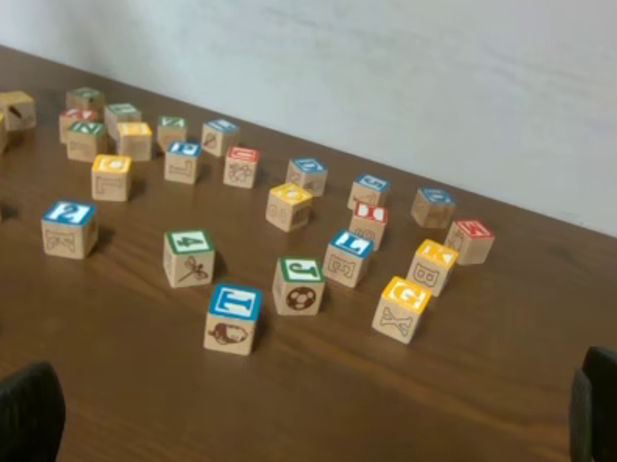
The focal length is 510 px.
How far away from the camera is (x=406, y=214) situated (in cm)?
53.5

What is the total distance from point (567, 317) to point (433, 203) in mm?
158

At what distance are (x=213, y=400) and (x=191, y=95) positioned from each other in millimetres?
490

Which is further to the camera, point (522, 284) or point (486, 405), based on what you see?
point (522, 284)

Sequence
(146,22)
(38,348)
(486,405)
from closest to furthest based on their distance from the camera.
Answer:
(38,348)
(486,405)
(146,22)

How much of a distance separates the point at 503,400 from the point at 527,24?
385 millimetres

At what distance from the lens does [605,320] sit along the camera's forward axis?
44.0 centimetres

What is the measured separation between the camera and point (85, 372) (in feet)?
0.966

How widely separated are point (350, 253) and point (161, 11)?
0.444 meters

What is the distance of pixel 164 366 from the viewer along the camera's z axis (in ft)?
1.015

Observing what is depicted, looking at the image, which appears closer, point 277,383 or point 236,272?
point 277,383

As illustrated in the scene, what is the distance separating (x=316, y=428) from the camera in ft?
0.959

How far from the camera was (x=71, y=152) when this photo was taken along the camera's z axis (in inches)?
19.41

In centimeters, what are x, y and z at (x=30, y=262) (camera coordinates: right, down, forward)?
(-19.9, 2.3, 36.3)

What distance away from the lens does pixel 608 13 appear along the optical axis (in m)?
0.488

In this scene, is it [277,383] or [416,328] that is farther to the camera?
[416,328]

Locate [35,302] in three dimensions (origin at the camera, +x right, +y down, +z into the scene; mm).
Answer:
(-179, 47, 332)

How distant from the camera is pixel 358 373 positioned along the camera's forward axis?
0.333 m

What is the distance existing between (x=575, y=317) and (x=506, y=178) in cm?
21.2

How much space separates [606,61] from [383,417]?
0.435m

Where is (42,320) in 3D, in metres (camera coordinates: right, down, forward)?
(-0.167, 0.056, 0.319)

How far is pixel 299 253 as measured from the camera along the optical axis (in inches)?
17.20

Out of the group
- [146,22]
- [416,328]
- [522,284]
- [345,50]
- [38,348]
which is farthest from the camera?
[146,22]
